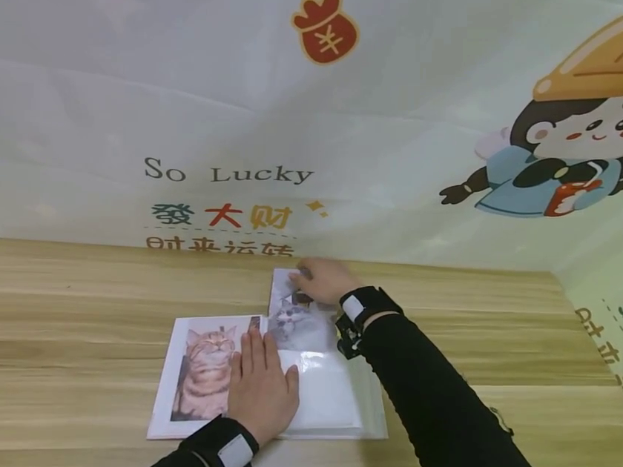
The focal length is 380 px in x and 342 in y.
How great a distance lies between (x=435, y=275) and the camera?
67.2 cm

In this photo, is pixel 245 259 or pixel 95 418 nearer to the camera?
pixel 95 418

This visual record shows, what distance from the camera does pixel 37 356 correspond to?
511mm

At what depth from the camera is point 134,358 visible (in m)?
0.53

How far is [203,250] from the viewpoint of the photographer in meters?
0.67

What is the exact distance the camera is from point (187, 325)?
55.5 centimetres

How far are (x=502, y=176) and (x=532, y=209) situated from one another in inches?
4.60

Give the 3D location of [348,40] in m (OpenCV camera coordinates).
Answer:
(0.033, -0.192, 0.341)

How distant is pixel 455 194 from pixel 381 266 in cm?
18.7

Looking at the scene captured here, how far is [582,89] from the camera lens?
412 millimetres

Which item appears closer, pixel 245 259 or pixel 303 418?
pixel 303 418

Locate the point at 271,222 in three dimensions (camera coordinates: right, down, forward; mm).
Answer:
(-63, -19, 604)

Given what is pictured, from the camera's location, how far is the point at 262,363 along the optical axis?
1.624 feet

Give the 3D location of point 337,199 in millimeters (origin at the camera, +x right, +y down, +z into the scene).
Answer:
(38, -56, 563)

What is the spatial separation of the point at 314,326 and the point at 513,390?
0.31 metres

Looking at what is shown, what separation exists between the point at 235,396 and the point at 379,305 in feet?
0.69

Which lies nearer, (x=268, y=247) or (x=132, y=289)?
(x=132, y=289)

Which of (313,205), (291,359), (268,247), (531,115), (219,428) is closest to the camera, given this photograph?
(219,428)

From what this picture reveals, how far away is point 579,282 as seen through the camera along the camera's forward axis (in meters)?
0.69

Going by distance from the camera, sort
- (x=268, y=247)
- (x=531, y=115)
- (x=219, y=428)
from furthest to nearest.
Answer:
(x=268, y=247), (x=531, y=115), (x=219, y=428)

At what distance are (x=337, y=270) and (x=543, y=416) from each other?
0.37 meters

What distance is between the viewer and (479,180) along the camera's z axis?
0.52 m

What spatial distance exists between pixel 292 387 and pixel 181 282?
0.27 m
